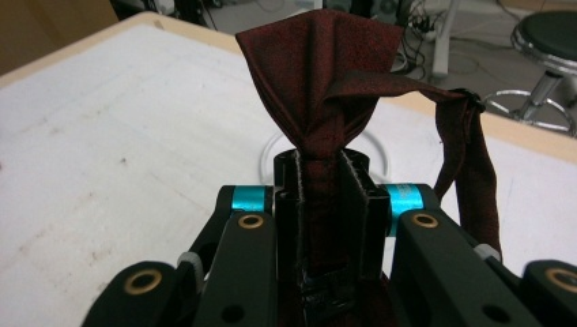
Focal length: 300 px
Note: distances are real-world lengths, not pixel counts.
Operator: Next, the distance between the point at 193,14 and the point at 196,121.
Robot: 125 centimetres.
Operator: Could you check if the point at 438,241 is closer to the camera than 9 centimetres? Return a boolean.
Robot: True
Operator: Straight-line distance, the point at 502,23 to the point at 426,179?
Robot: 220 centimetres.
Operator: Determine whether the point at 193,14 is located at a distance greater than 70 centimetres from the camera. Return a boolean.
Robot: True
